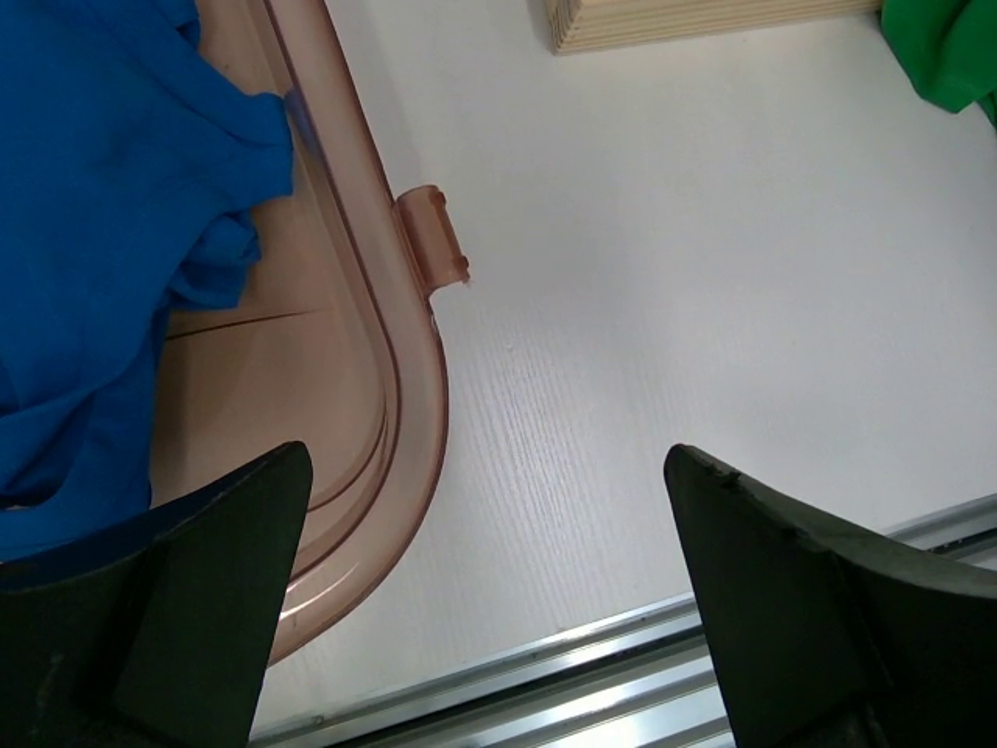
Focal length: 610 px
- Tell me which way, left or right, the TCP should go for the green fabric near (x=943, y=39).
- From what I can see, right.
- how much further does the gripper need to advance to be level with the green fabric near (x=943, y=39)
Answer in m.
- Roughly 0.313 m ahead of the tips.
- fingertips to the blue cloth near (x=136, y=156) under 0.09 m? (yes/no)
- no
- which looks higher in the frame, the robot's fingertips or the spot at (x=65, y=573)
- The robot's fingertips are higher in the frame.
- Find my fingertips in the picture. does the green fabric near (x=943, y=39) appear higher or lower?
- The green fabric near (x=943, y=39) is higher in the picture.
